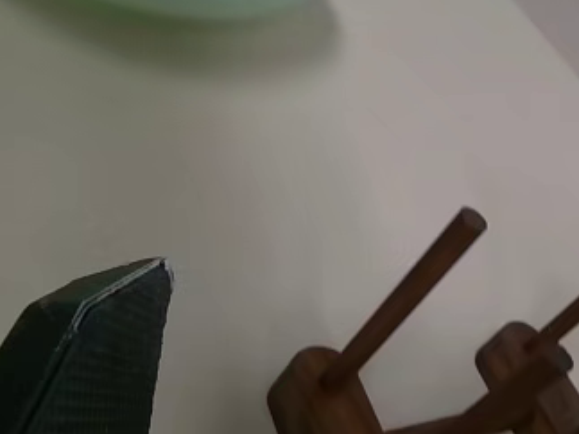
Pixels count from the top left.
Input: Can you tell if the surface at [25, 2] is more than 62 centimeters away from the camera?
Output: no
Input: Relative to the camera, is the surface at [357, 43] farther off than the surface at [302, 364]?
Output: yes
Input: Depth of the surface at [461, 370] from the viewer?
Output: approximately 25.6 centimeters
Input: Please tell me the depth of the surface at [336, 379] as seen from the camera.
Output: approximately 20.5 centimeters
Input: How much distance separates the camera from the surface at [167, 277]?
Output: approximately 10.2 centimeters
